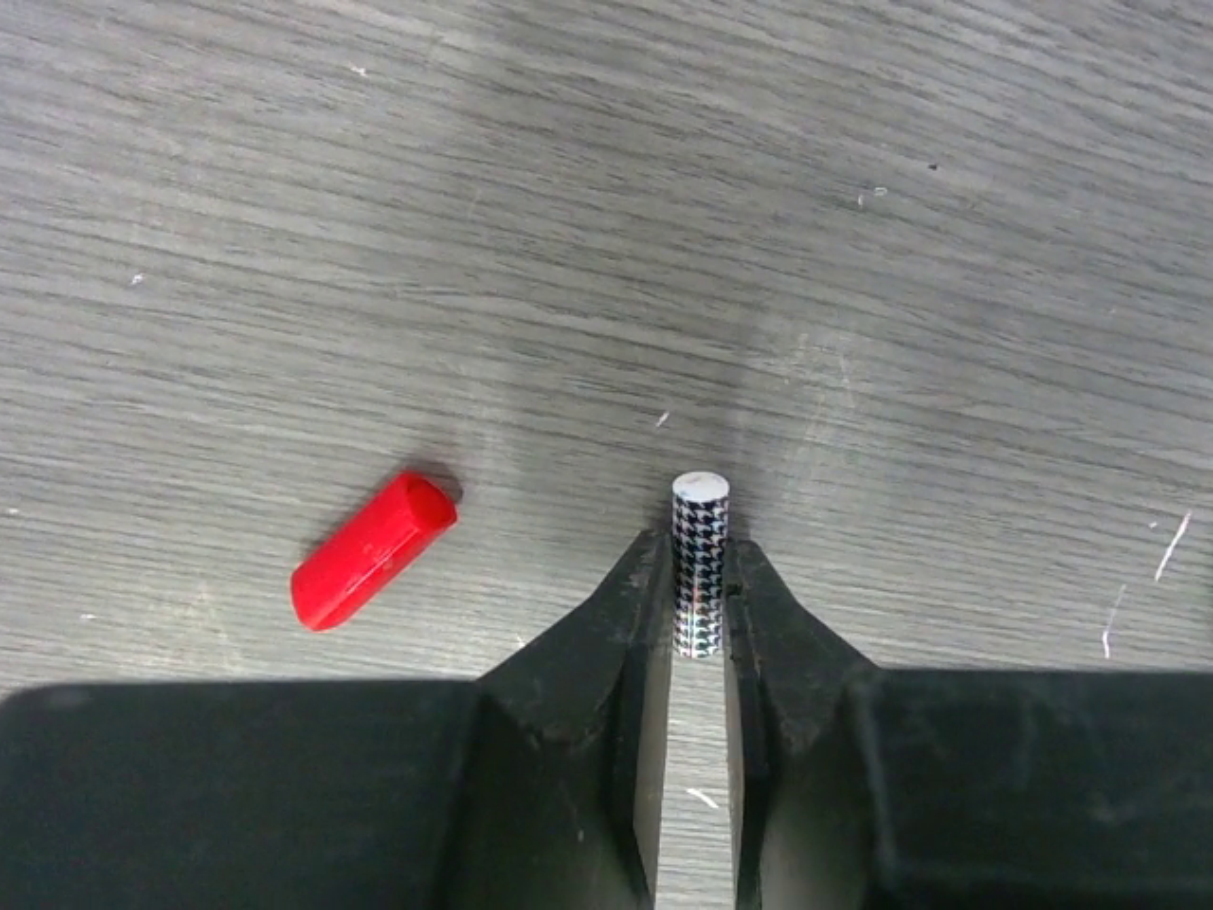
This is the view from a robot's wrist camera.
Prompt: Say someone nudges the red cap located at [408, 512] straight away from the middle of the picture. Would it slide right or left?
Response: Left

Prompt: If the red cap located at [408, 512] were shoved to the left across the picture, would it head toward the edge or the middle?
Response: The edge

